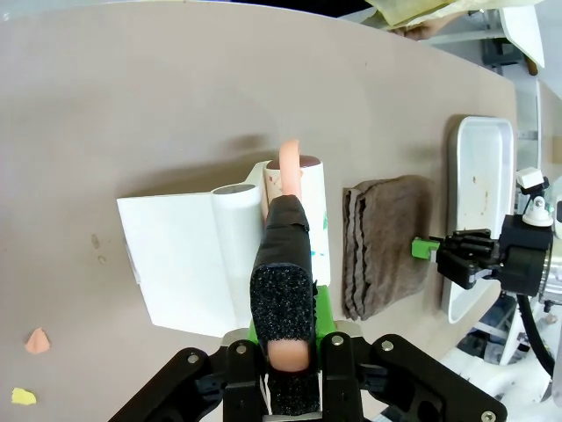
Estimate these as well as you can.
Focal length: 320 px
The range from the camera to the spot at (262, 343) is 0.101m.
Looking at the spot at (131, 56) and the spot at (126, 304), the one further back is the spot at (126, 304).
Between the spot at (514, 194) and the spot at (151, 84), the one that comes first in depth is the spot at (151, 84).
